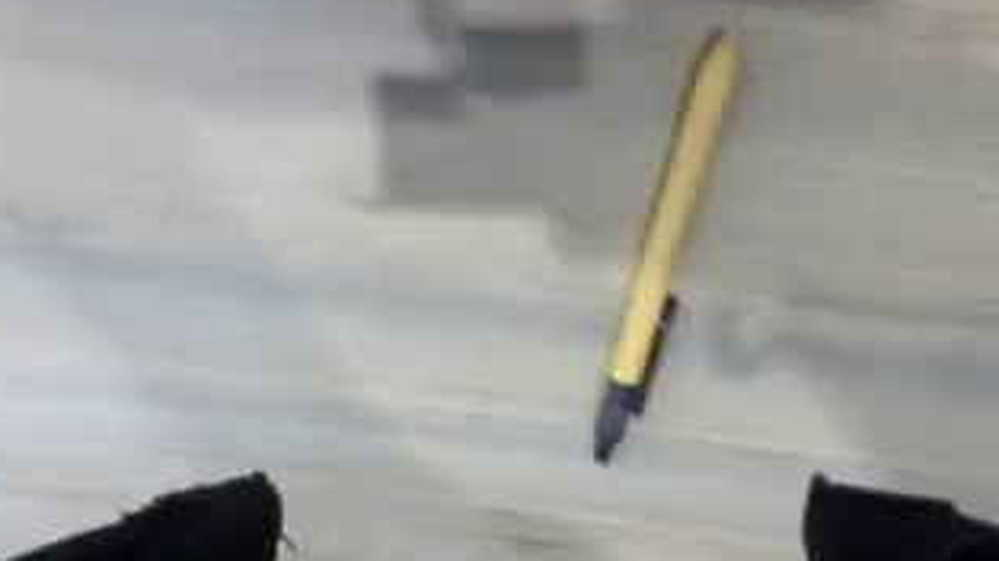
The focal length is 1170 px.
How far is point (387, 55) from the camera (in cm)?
34.0
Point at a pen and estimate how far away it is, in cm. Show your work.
Location: (662, 237)
Edges: (607, 462), (723, 31)
Apparent span = √((723 − 607)² + (462 − 31)²) = 446 px
Real span ≈ 14.9 cm
Distance = focal length × real span ÷ apparent span = 1170 × 14.9 ÷ 446 = 39.1 cm
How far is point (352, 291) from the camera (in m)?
0.382
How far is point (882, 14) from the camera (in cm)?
32.8
